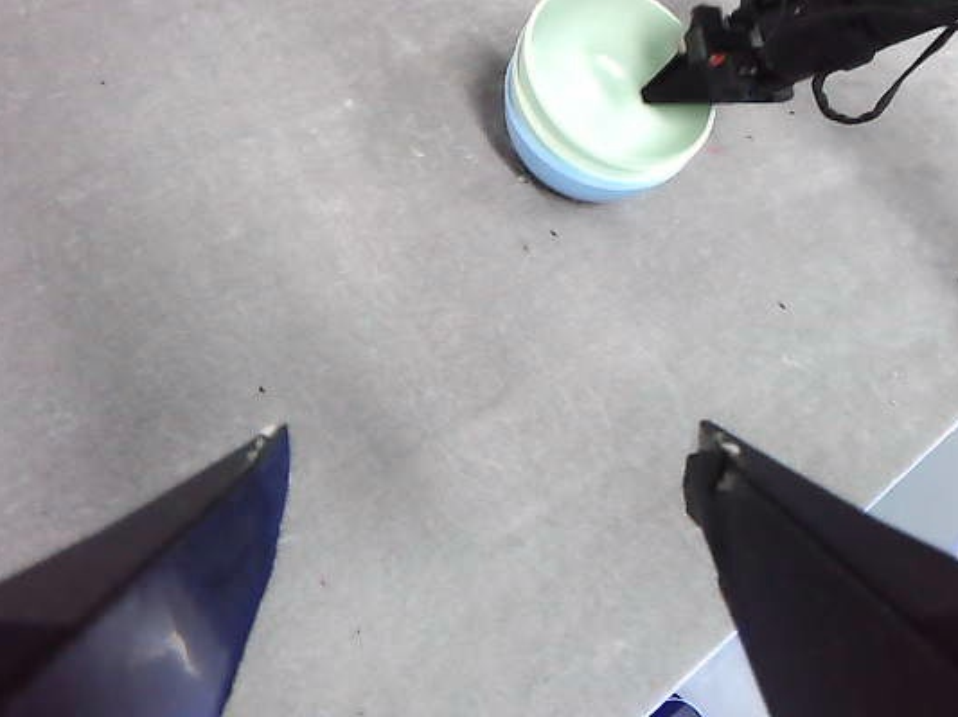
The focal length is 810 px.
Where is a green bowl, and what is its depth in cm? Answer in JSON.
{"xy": [595, 42], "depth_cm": 57.5}
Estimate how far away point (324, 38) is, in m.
0.602
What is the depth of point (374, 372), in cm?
48.0
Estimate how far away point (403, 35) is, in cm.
62.2
